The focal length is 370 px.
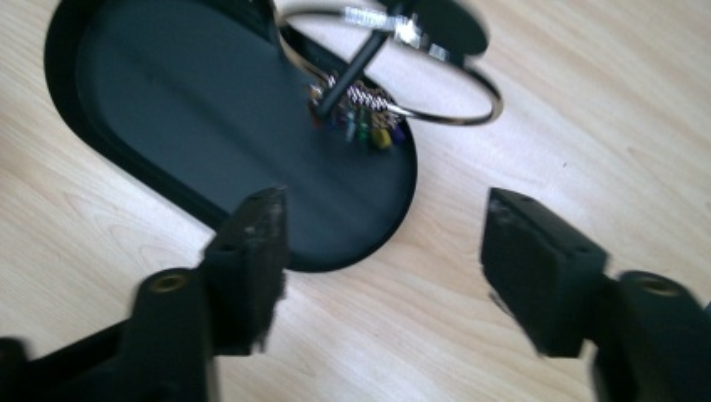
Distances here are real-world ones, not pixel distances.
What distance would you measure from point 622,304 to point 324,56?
0.868 feet

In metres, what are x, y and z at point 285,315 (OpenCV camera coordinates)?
(-0.056, 0.093, 0.294)

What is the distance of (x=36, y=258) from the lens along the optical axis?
0.298m

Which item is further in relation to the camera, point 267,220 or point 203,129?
point 203,129

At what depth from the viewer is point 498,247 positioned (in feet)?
0.302

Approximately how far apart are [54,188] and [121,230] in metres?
0.066

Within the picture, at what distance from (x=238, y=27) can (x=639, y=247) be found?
0.363 m

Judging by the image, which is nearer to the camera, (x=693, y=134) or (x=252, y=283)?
(x=252, y=283)

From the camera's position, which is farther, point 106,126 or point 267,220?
point 106,126

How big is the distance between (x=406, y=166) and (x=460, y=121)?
0.183ft

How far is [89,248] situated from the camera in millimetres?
297

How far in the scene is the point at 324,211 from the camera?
29.1 cm

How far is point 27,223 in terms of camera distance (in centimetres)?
29.8

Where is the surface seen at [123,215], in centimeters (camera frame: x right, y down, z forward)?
(-18.9, 1.2, 29.6)

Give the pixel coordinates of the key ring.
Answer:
(394, 71)

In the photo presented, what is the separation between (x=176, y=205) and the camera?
0.294 m

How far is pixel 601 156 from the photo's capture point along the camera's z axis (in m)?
0.288

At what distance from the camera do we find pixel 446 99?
28.9 centimetres
